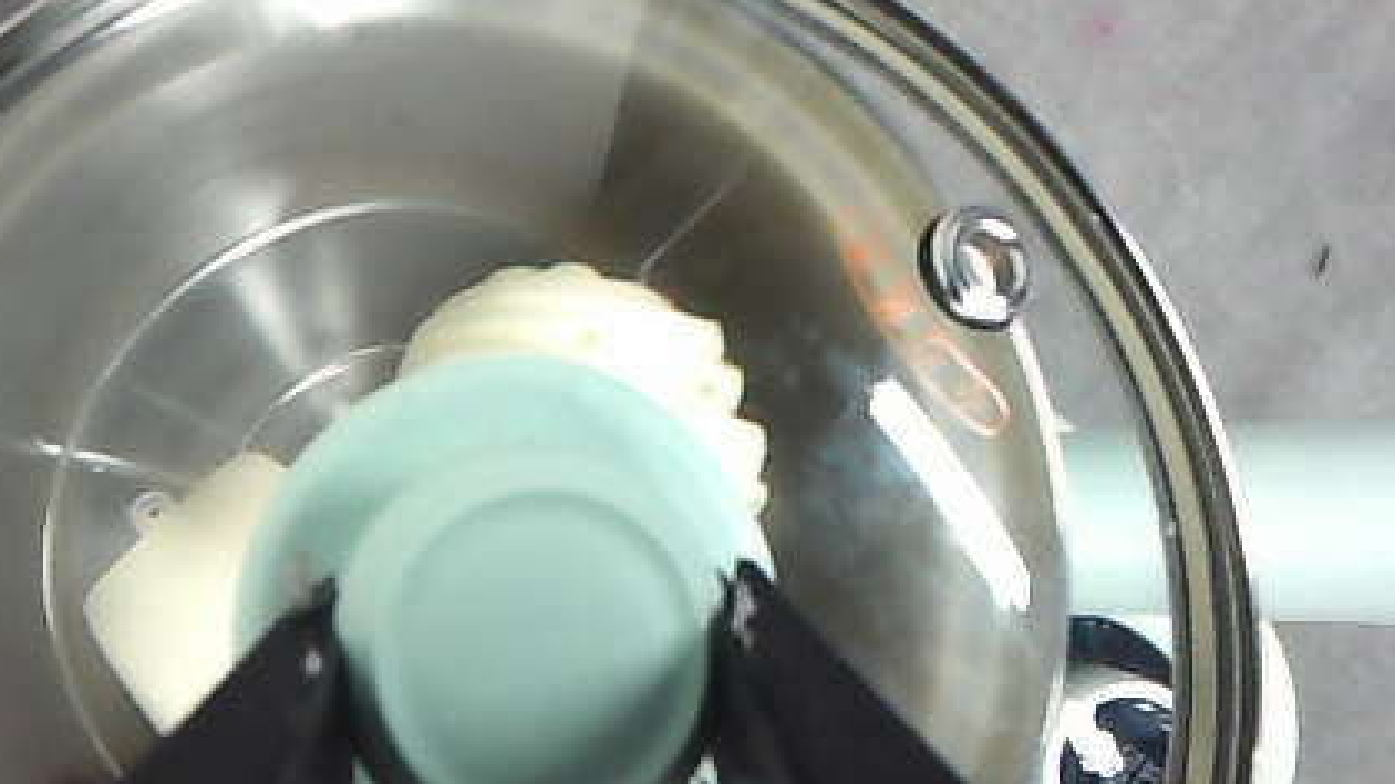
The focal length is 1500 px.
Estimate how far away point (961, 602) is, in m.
0.172
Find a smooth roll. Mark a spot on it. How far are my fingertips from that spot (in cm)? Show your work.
Where the fingertips would meet: at (545, 623), depth ≈ 12.3 cm
Smooth roll: at (184, 589), depth ≈ 19.1 cm
Ahead = object depth − fingertip depth = 19.1 − 12.3 = 6.8 cm
Right of the fingertips ≈ -4.5 cm
Down from the fingertips ≈ 1.2 cm
Distance = √(ahead² + right² + down²) = √(6.8² + (-4.5)² + 1.2²) = 8.2 cm
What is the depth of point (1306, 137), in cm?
36.7
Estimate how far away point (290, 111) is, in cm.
17.6
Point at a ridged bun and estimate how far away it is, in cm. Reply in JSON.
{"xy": [592, 333], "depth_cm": 18.2}
